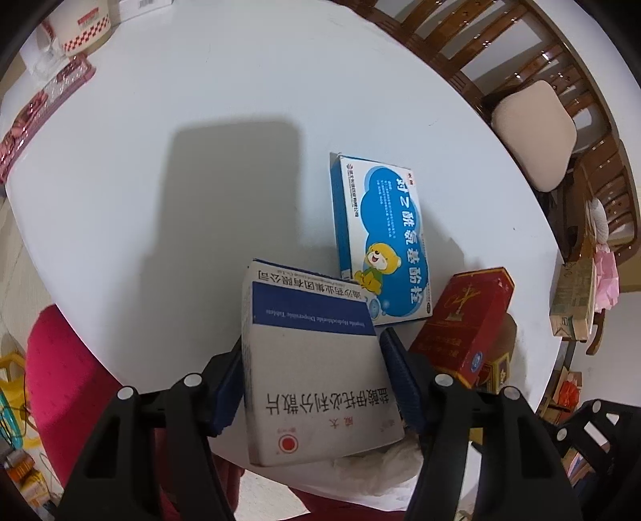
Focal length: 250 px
how far between the blue cartoon-bear box located at 381,237 and point 295,170
Straight line: 7.4 cm.
Which is at a greater distance from the camera, point 269,109 or point 493,309?
I'd go with point 269,109.
Where in the image can you see the white table?
160,200
The red box located at 461,320 is how far from the camera?
It's roughly 14.6 cm from the lens.
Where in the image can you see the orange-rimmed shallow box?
I'd need a view that shows the orange-rimmed shallow box, and this one doesn't.
